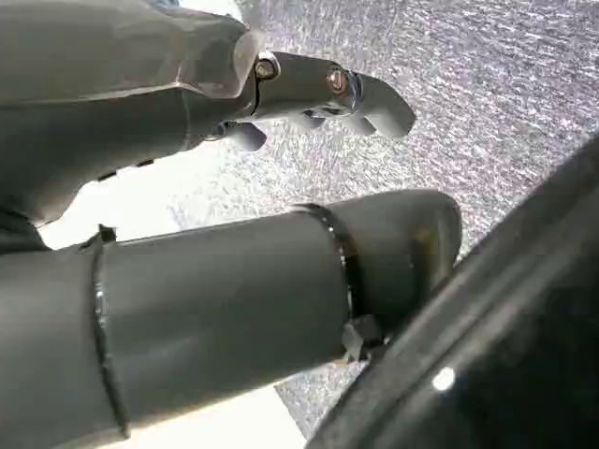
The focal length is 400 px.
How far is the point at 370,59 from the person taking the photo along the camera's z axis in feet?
2.233

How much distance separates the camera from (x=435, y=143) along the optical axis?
60.3cm

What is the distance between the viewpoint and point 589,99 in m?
0.443

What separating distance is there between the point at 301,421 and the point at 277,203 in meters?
0.535

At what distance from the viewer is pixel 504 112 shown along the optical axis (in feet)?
1.699

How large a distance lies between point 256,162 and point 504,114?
1.959 ft

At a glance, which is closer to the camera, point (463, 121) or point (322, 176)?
point (463, 121)

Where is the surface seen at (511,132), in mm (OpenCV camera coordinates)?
(279, -121, 513)

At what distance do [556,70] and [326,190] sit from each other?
441 mm

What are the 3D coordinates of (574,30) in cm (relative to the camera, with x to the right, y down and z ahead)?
(31.7, -22.4, 44.5)

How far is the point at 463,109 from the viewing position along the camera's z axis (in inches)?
22.15

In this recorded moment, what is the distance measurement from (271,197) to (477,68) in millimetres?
536

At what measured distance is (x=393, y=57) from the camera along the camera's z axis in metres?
0.643

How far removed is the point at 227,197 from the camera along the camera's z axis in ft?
3.649

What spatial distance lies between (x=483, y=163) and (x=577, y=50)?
0.168m

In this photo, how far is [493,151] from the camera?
0.535 metres

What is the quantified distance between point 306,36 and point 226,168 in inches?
17.21

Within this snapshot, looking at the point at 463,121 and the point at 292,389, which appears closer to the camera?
the point at 463,121

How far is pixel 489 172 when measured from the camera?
1.781 ft

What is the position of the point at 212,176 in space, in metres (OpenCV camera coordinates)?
(-0.248, -0.139, 1.168)
